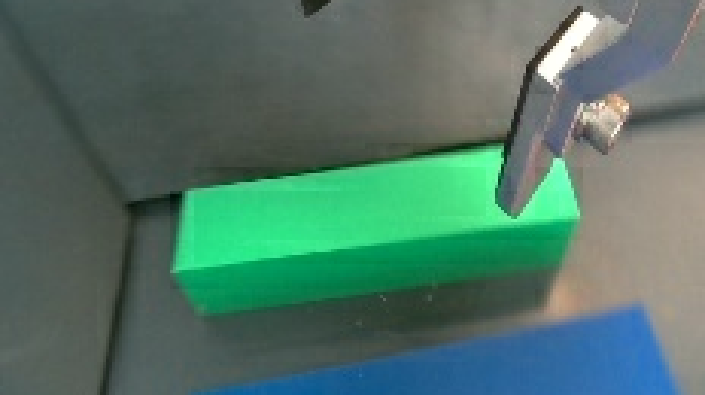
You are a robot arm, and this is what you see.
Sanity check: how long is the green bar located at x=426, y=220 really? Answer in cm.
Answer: 20
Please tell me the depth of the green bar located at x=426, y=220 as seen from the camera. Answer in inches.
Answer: 9
